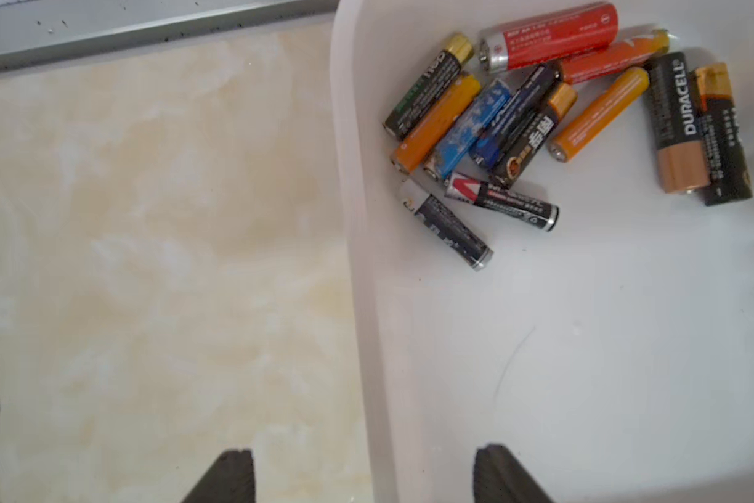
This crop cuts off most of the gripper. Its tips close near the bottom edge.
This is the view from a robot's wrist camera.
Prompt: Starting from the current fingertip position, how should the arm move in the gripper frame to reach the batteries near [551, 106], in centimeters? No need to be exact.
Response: right: 7 centimetres, up: 6 centimetres and forward: 10 centimetres

